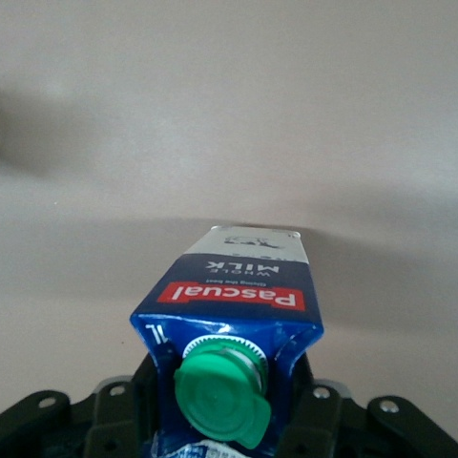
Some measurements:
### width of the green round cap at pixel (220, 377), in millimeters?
I'd estimate 32 millimeters.

